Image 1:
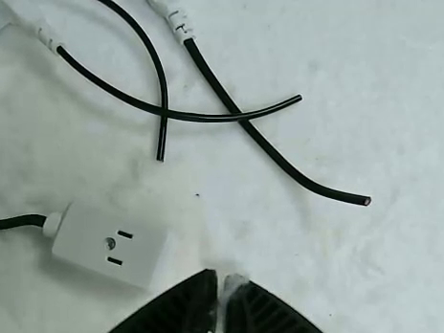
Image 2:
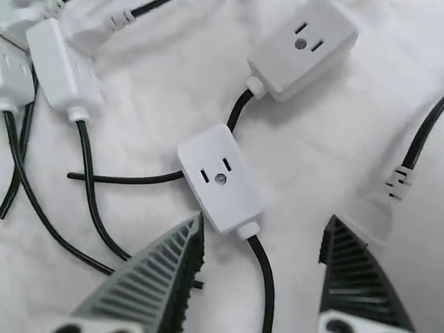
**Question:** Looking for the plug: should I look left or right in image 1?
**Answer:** left

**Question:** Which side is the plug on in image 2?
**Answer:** right

